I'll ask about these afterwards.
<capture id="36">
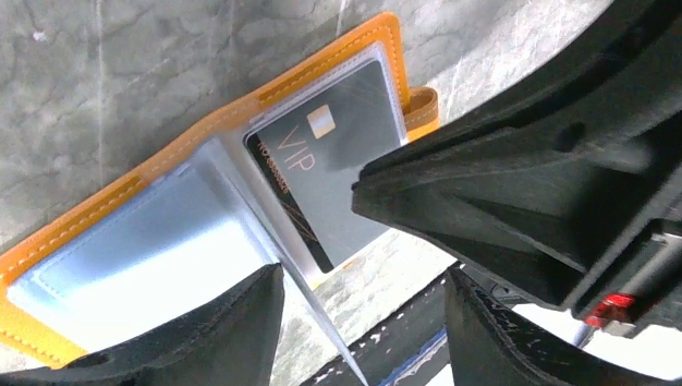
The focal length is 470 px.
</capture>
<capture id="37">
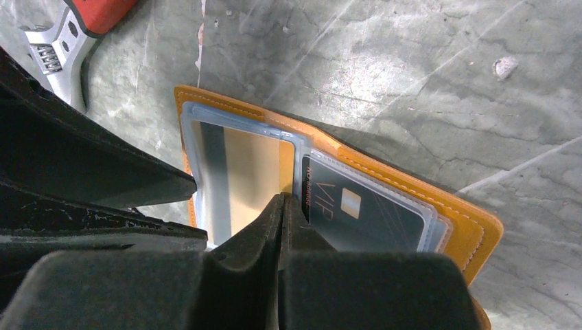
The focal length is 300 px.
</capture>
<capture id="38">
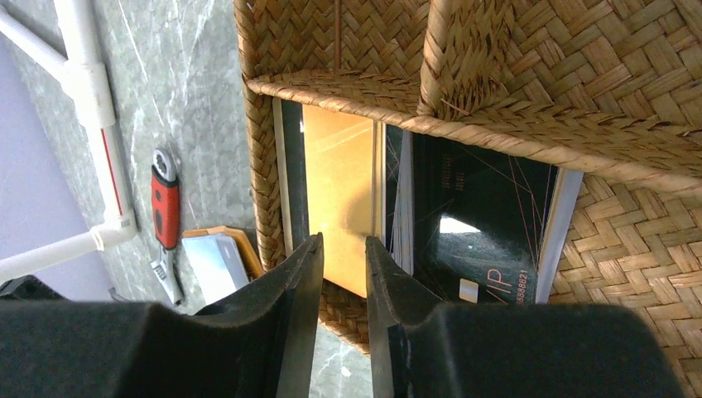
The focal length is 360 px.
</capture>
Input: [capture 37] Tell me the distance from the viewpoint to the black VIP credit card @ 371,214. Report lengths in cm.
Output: Around 11.3 cm.
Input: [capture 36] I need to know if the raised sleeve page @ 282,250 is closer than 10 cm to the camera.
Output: No.
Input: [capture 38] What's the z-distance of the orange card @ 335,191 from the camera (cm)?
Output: It's roughly 15.4 cm from the lens.
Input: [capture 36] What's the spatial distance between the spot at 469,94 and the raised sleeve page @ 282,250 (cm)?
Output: My estimate is 12.3 cm.
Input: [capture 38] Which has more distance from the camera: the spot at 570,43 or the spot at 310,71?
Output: My answer is the spot at 310,71.
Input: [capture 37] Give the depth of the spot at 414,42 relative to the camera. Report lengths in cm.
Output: It's roughly 9.4 cm from the lens.
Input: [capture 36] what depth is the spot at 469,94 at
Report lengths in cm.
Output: Maybe 23.7 cm.
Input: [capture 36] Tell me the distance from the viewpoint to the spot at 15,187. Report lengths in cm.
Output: Looks like 12.9 cm.
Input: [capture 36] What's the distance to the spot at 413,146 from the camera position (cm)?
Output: Close to 15.7 cm.
